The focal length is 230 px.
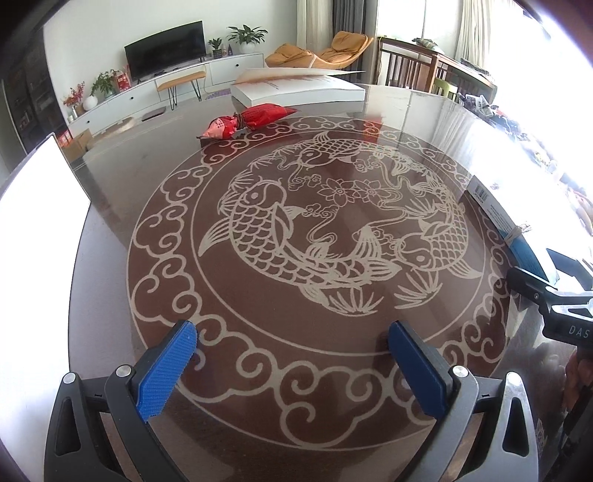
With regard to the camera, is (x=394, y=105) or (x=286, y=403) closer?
(x=286, y=403)

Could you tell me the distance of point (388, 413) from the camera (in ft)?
0.289

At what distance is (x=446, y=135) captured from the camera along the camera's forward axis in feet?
0.883

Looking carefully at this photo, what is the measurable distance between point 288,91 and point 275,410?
1.216 ft

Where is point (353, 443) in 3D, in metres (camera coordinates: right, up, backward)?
(0.031, -0.090, -0.081)

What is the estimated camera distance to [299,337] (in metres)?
0.113

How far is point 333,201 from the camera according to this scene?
0.168 meters

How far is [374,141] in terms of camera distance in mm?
230

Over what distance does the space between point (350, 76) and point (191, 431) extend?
9.217ft

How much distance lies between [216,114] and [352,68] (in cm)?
244.8

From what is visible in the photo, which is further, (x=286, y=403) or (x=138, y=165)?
(x=138, y=165)

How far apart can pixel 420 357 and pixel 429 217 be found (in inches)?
5.11

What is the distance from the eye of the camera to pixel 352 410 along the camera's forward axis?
9.1 centimetres

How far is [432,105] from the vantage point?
0.379 metres

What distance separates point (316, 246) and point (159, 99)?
2.735 m

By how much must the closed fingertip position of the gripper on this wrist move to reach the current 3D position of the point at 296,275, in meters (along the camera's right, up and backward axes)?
(0.004, 0.024, -0.003)

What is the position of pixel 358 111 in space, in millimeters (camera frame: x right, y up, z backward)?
(104, 222, -286)

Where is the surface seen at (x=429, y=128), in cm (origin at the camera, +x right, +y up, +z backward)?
(22.5, 20.9, -27.6)

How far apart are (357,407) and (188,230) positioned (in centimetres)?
15.6

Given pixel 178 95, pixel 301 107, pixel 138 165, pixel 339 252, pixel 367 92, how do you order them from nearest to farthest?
pixel 339 252
pixel 138 165
pixel 301 107
pixel 367 92
pixel 178 95

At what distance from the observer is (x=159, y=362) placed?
7.1 centimetres

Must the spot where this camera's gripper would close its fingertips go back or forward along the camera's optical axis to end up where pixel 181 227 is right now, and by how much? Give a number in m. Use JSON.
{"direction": "forward", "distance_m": 0.026}

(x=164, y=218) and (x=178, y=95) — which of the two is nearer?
(x=164, y=218)

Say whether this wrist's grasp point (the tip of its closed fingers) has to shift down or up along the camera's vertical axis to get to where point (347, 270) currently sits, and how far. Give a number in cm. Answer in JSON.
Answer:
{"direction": "up", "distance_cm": 2.7}

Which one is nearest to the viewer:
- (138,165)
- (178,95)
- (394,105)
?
(138,165)

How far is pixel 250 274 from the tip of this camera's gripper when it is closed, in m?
0.034

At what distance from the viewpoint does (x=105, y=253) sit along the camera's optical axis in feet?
0.474
